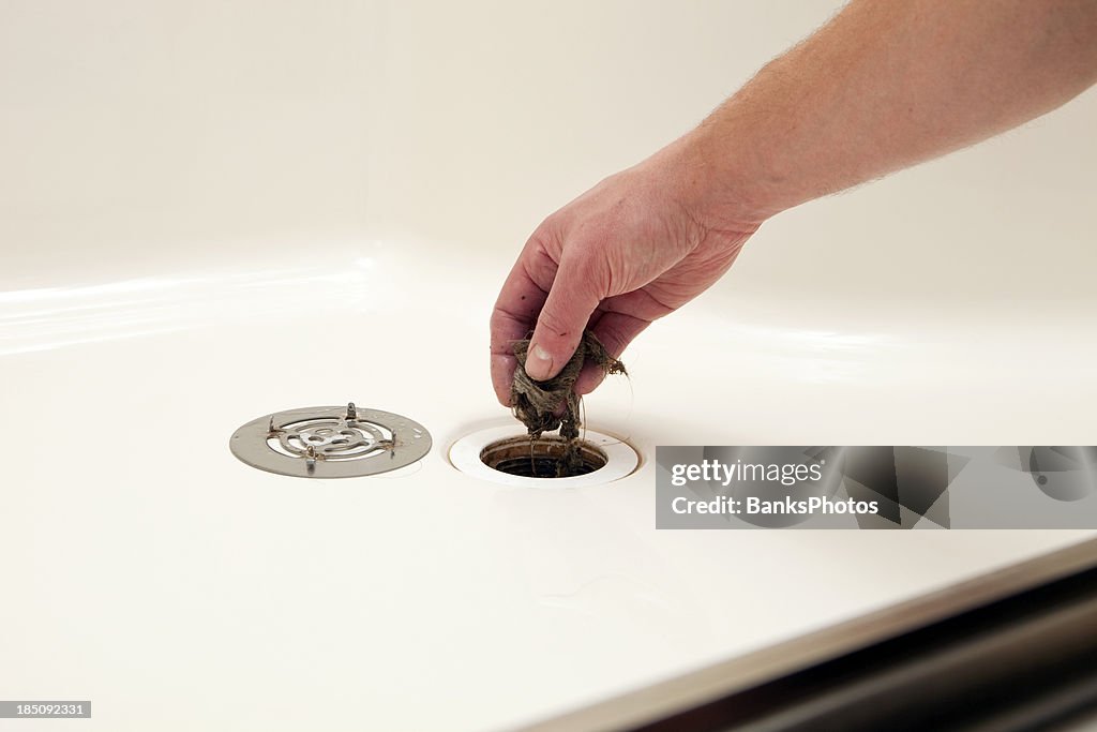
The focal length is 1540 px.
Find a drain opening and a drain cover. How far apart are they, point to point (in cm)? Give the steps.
Drain opening: at (540, 457), depth ≈ 83.0 cm
Drain cover: at (329, 442), depth ≈ 81.0 cm
Difference across the image ≈ 11.1 cm
Depth difference = 83.0 − 81.0 = 2.0 cm
Straight-line distance = √(difference across the image² + depth difference²) = √(11.1² + 2.0²) = 11.3 cm
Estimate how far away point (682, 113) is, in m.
1.006
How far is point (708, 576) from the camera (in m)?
0.672
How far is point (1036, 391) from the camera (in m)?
0.901
